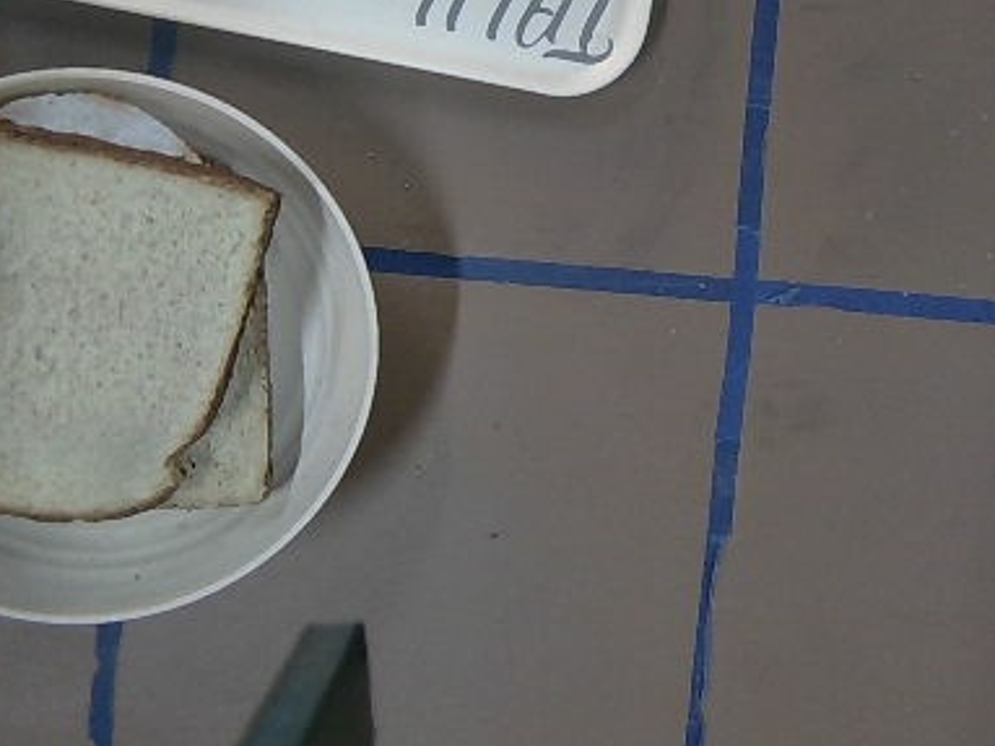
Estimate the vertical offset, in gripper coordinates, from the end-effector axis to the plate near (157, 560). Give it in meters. 0.115 down
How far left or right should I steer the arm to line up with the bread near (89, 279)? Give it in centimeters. 21.4 to the left
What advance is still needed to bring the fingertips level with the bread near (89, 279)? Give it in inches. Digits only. 11.2
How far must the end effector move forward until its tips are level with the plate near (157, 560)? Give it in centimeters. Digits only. 30.4
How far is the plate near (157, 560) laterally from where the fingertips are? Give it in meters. 0.203 to the left
